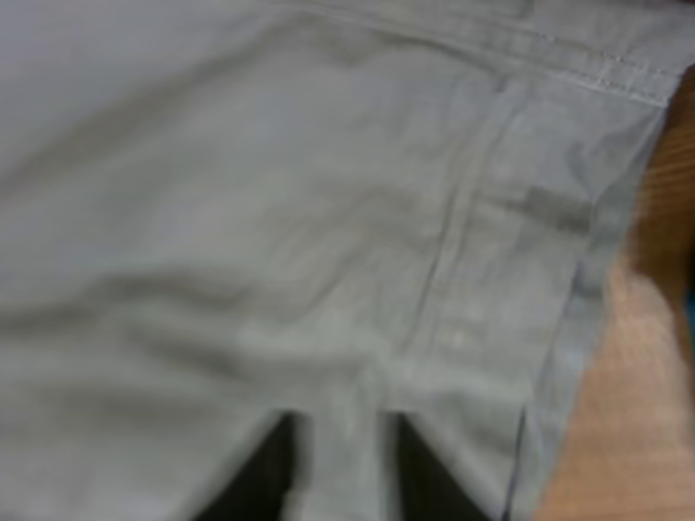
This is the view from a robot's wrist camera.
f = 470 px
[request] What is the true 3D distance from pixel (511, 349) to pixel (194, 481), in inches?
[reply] around 7.1in
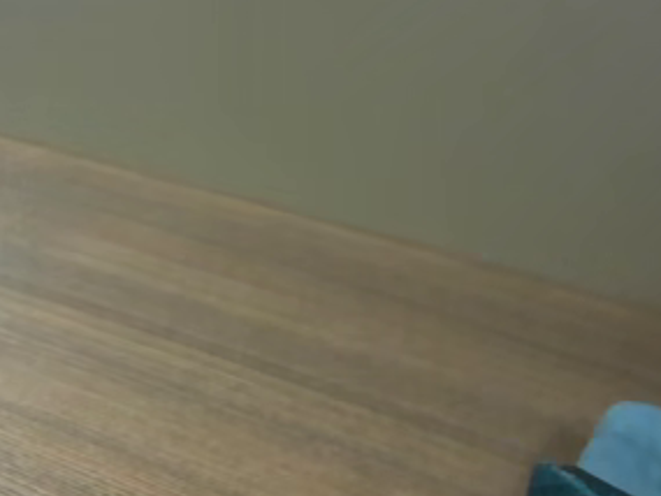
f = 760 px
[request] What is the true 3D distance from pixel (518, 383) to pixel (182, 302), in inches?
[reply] around 8.3in
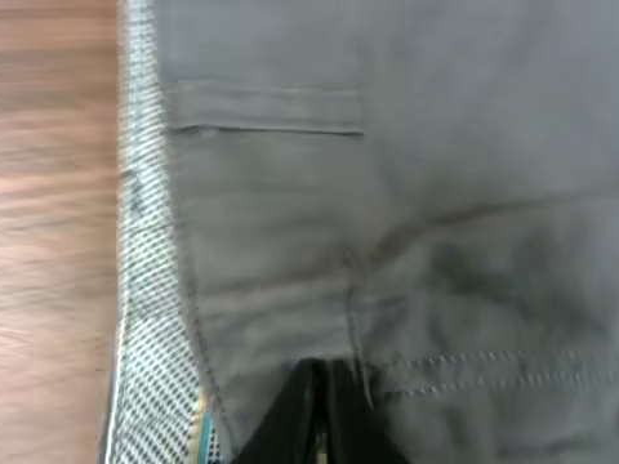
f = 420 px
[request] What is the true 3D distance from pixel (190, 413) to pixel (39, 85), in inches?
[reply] around 3.2in
